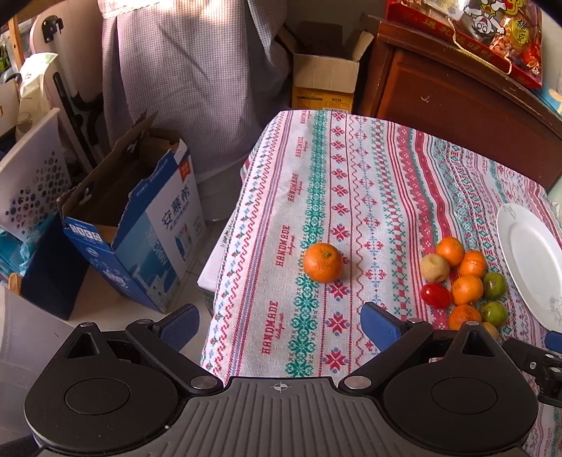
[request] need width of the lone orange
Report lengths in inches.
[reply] 1.2 inches
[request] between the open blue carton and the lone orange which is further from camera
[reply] the open blue carton
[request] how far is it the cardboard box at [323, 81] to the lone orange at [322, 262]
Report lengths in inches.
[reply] 16.0 inches
